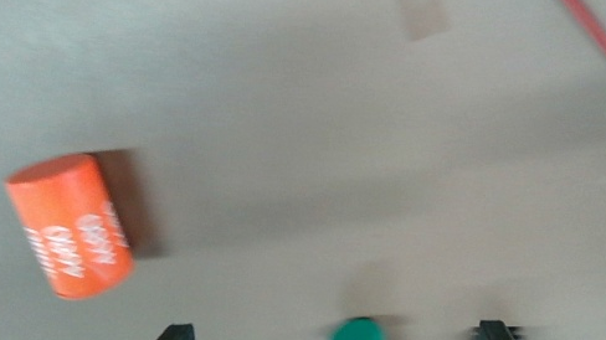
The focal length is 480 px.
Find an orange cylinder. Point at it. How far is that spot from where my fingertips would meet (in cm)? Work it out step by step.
Where the fingertips would meet: pixel (340, 333), depth ≈ 16.4 cm
Orange cylinder: pixel (58, 195), depth ≈ 27.8 cm
Forward = object depth - fingertip depth = 27.8 - 16.4 = 11.4 cm
Right of the fingertips ≈ -17.1 cm
Down from the fingertips ≈ -3.7 cm
Total distance = √(forward² + right² + down²) = √(11.4² + (-17.1)² + (-3.7)²) = 20.9 cm
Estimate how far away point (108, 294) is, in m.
0.35
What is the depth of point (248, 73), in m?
0.28
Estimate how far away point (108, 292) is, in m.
0.35
